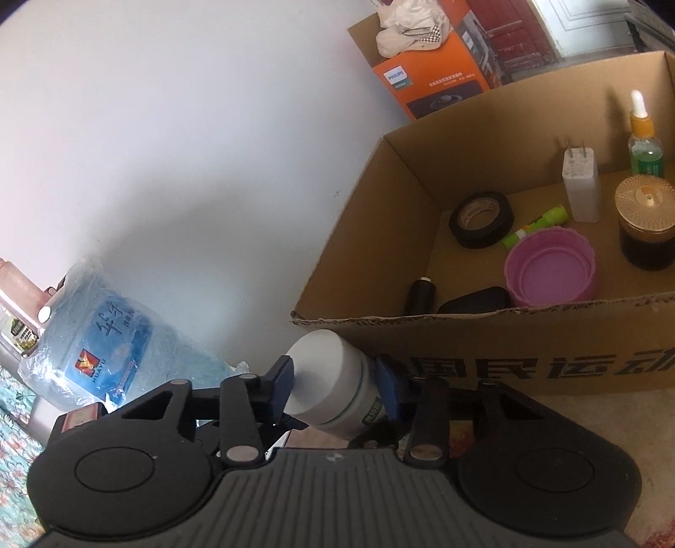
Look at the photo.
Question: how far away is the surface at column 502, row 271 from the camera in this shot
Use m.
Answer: 0.236m

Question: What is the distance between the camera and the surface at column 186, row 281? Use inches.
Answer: 28.3in

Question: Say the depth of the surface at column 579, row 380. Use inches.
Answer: 4.7in

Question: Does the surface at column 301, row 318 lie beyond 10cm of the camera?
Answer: yes

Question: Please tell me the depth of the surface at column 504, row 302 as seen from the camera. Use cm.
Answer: 20.5cm

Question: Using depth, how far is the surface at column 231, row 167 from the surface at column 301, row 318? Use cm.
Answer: 75.3cm

